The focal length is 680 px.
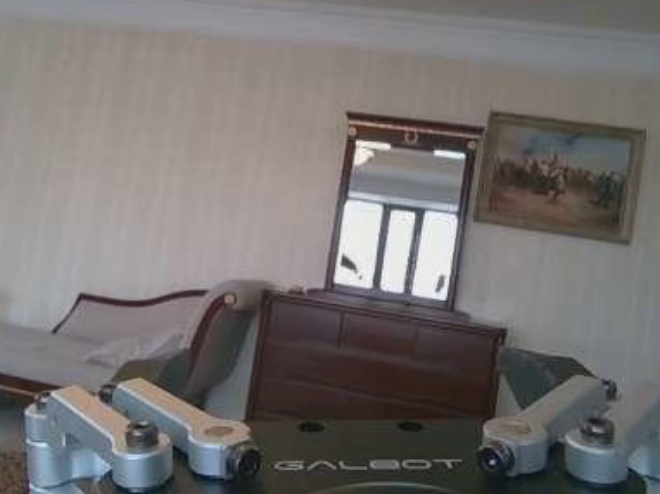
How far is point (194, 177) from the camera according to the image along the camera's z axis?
12.708 feet

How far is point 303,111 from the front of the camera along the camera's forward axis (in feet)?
12.489

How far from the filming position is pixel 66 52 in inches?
157.89

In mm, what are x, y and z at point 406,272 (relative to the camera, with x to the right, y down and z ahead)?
(408, 129, 3674)

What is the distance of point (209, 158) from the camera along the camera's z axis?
3.866m

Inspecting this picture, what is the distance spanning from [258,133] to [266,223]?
516 mm

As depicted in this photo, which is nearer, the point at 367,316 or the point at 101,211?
the point at 367,316

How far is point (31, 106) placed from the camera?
13.202 feet

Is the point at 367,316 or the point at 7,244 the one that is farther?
the point at 7,244

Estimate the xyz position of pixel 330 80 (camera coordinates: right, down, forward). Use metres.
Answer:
(0.003, -0.943, 3.793)

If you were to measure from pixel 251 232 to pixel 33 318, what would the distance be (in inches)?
55.04

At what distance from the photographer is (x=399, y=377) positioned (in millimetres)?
3210

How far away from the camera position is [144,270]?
3890 mm

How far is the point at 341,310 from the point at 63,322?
169.5 centimetres

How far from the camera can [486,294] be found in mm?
3633

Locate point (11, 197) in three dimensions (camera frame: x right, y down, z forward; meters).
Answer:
(-1.917, -0.297, 4.015)

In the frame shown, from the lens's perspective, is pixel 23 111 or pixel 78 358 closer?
pixel 78 358

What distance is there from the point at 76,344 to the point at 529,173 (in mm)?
2555

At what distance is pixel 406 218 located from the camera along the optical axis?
3.680 m

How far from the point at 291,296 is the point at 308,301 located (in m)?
0.088

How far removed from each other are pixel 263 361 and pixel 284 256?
69.6 centimetres
